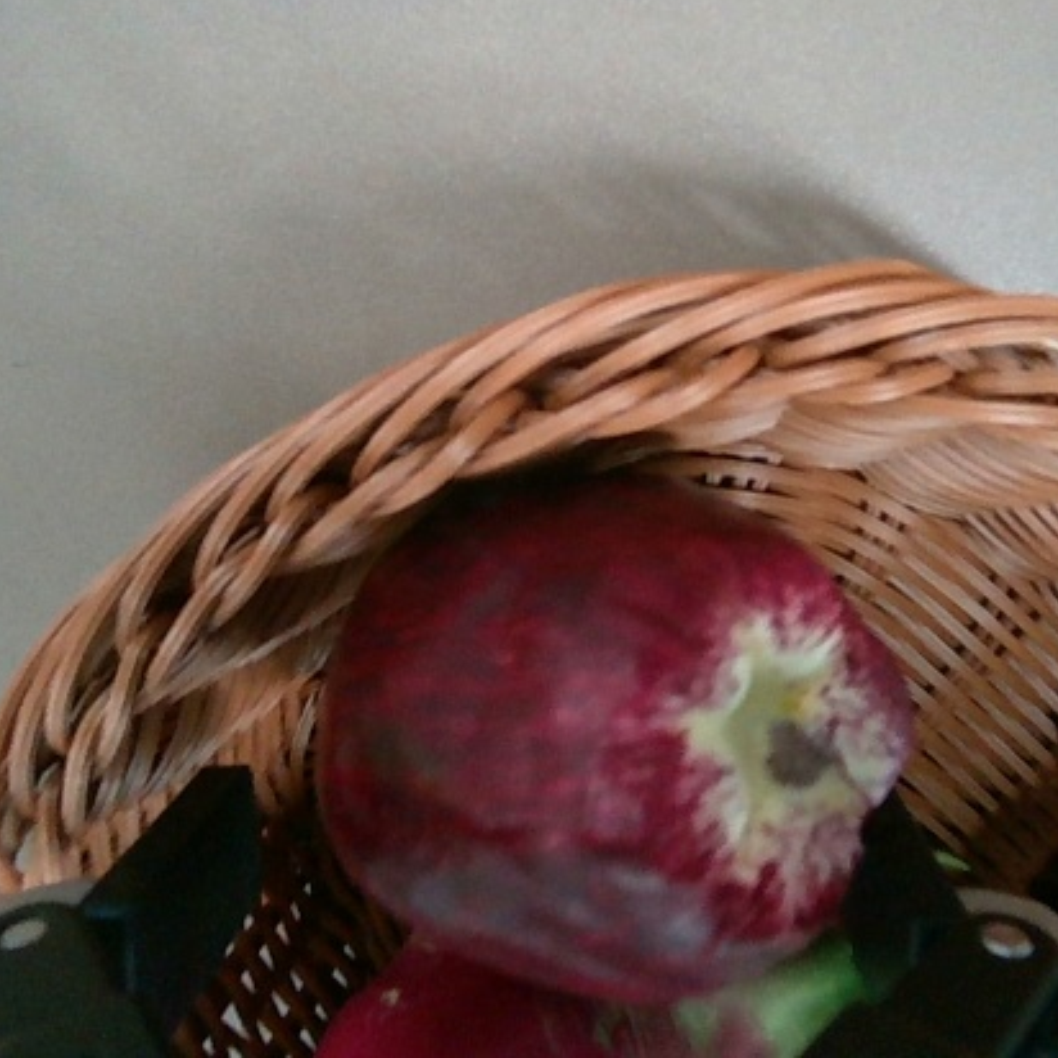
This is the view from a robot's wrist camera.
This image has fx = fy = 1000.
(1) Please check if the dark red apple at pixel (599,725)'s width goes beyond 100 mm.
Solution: No.
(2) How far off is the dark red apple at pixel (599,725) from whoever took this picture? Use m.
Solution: About 0.112 m.
